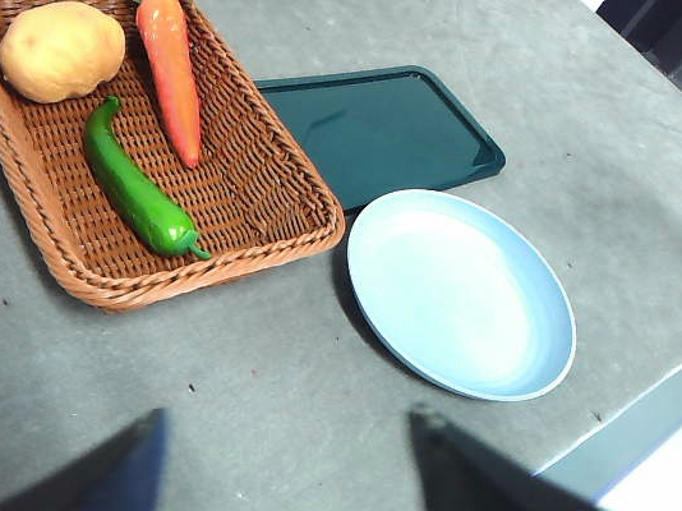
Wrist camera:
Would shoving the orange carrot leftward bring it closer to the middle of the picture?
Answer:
No.
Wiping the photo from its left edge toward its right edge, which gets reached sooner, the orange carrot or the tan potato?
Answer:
The tan potato.
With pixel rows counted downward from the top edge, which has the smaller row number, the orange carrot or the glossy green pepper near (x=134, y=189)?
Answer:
The orange carrot.
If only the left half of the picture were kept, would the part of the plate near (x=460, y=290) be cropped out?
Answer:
Yes.
